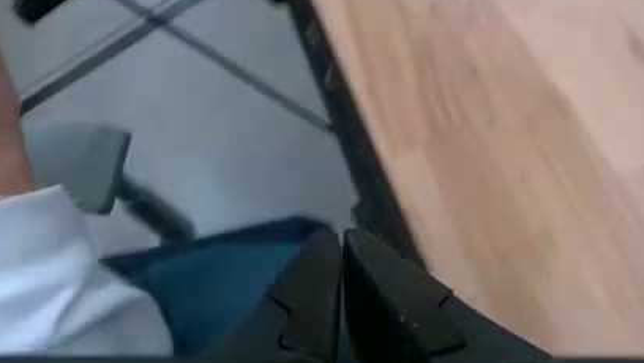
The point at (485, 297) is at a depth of 24.9cm.
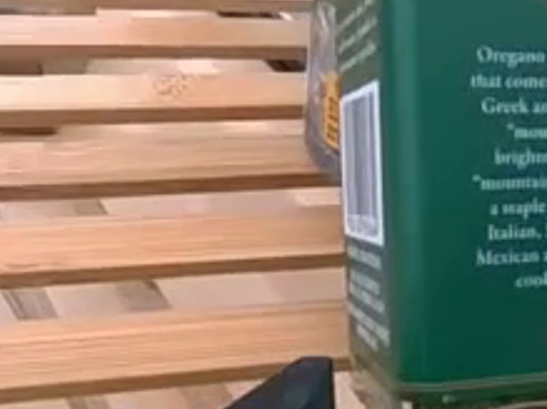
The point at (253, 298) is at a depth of 16.5cm.
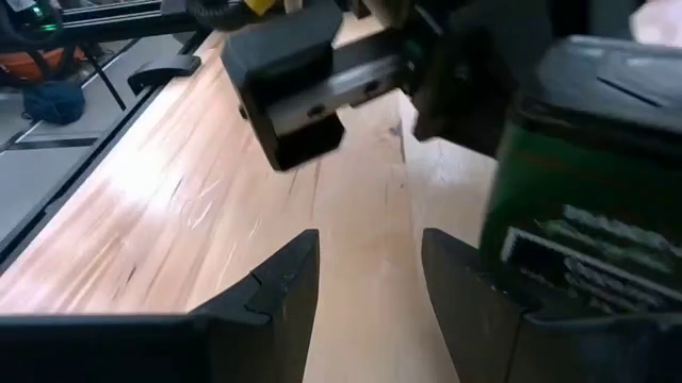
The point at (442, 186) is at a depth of 15.8cm.
